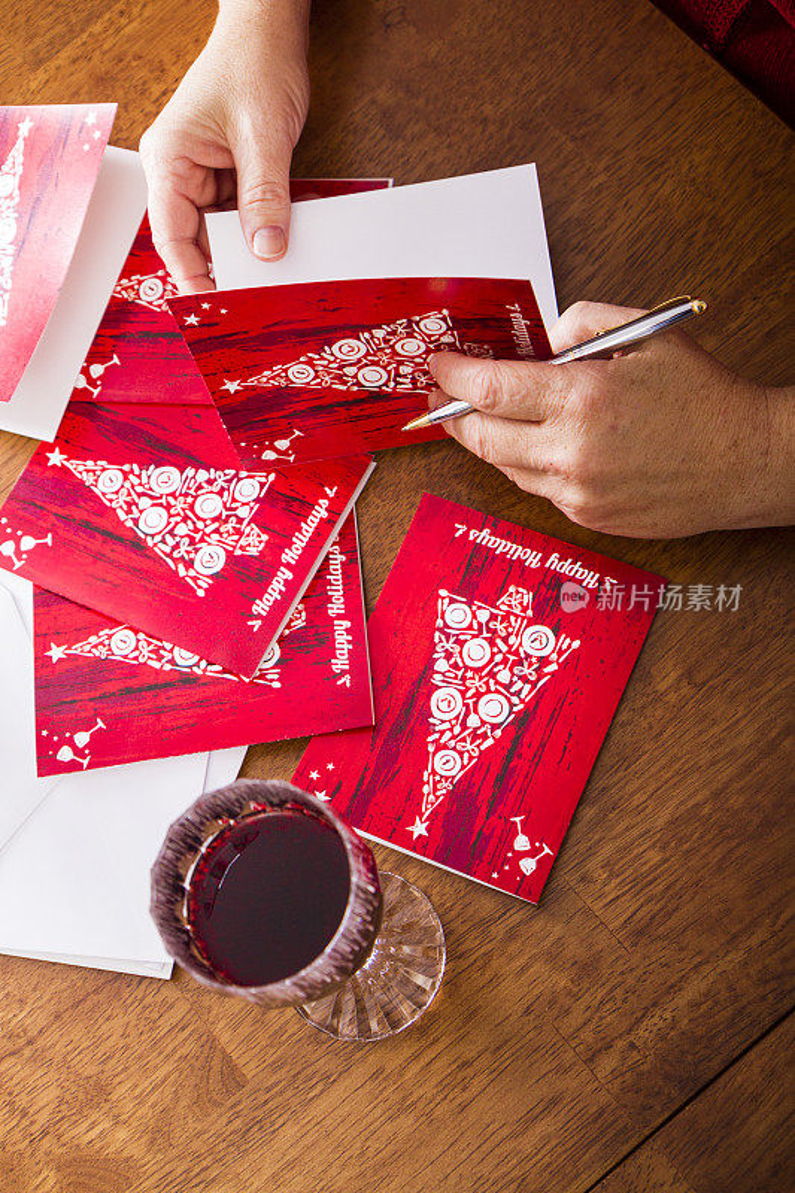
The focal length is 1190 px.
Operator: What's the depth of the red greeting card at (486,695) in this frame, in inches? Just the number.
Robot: 21.9
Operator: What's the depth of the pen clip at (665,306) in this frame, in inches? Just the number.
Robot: 20.1
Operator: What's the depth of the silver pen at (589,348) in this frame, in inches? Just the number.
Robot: 20.7
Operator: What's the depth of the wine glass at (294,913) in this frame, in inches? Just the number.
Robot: 19.1
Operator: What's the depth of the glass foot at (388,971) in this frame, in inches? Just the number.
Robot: 21.3
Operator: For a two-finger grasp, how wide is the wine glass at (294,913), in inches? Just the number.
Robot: 3.2
